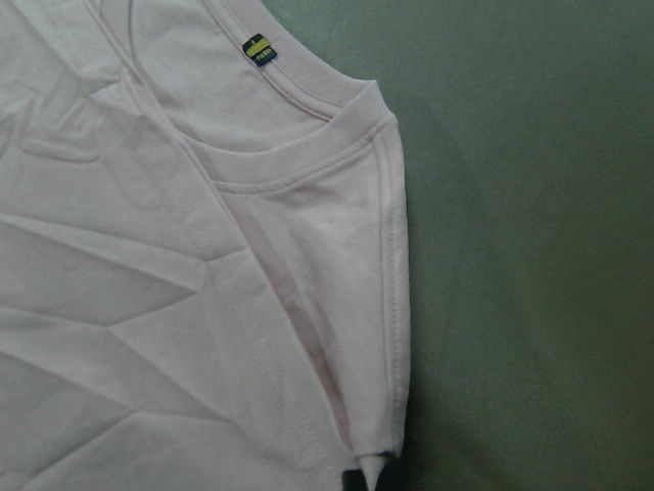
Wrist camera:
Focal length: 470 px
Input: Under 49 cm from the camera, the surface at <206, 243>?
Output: Yes.
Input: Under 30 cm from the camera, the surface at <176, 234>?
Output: Yes.
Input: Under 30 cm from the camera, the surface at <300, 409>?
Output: Yes.
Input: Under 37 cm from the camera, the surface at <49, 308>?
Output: Yes.
